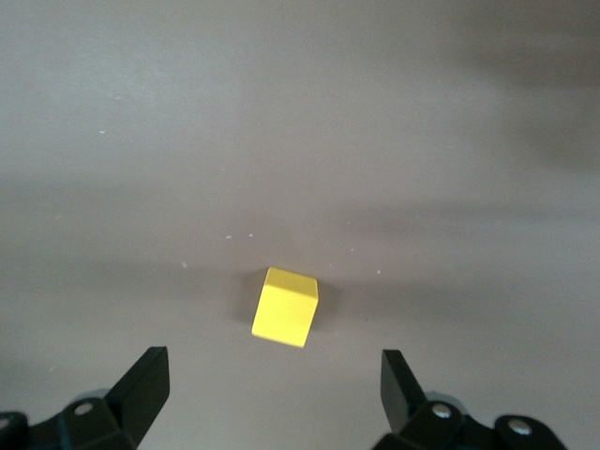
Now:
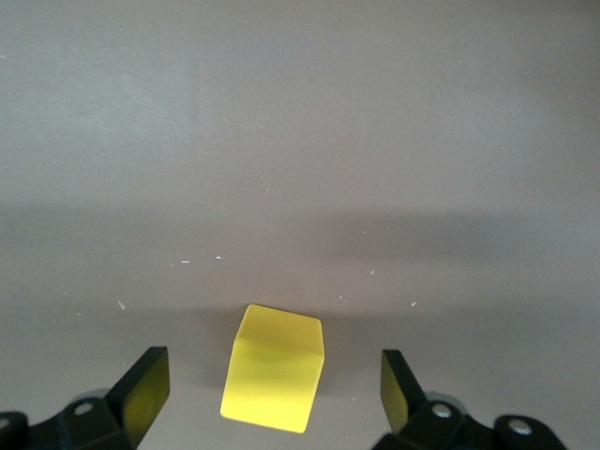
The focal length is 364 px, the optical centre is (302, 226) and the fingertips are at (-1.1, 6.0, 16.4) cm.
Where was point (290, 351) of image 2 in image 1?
[296, 295]
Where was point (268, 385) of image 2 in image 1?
[282, 316]
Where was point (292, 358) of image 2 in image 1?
[297, 300]
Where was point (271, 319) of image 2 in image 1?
[284, 276]
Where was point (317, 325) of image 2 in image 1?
[314, 283]
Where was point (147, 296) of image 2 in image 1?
[202, 259]
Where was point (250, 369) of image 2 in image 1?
[272, 305]
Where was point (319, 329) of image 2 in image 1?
[315, 285]
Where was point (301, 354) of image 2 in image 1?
[303, 298]
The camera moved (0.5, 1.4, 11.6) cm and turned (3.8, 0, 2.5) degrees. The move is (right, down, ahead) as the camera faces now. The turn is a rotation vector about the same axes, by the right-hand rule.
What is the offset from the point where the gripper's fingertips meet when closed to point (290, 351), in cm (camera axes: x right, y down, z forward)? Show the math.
Match in image 1: (296, 295)
Lens distortion: small
Without the rotation = (296, 295) rotated by (-3.8, 0, -2.5) degrees = (300, 321)
Parallax in y = 321 - 351 = -30 px
Pixels from centre = 321 - 226 = 95 px
Depth = (focal length * move down - pixels from centre * move ahead) / parallax = (364 * 1.4 - 95 * 11.6) / (-30) = (509.6 - 1102) / (-30) = -592.4 / (-30) = 19.7 cm
Right of the camera = (x - centre x) * depth / focal length = (290 - 302) * 19.7 / 364 = -0.6 cm
Down from the camera = (y - centre y) * depth / focal length = (351 - 226) * 19.7 / 364 = 6.8 cm
From the fingertips = (right, down, depth) - fingertips = (-0.6, 6.8, 19.7) - (-1.1, 6.0, 16.4) = (0.5, 0.8, 3.3) cm
If I closed now, would that point be between the fingertips? no
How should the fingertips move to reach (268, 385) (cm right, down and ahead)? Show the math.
Match in image 1: (282, 316)
Lens distortion: small
Without the rotation = (282, 316) rotated by (-3.8, 0, -2.5) degrees = (286, 343)
Parallax in y = 343 - 385 = -42 px
Pixels from centre = 343 - 226 = 117 px
Depth = (focal length * move down - pixels from centre * move ahead) / parallax = (364 * 1.4 - 117 * 11.6) / (-42) = (509.6 - 1357.2) / (-42) = -847.6 / (-42) = 20.2 cm
Right of the camera = (x - centre x) * depth / focal length = (268 - 302) * 20.2 / 364 = -1.9 cm
Down from the camera = (y - centre y) * depth / focal length = (385 - 226) * 20.2 / 364 = 8.8 cm
From the fingertips = (right, down, depth) - fingertips = (-1.9, 8.8, 20.2) - (-1.1, 6.0, 16.4) = (-0.8, 2.8, 3.8) cm
If I closed now, would that point be between the fingertips? no
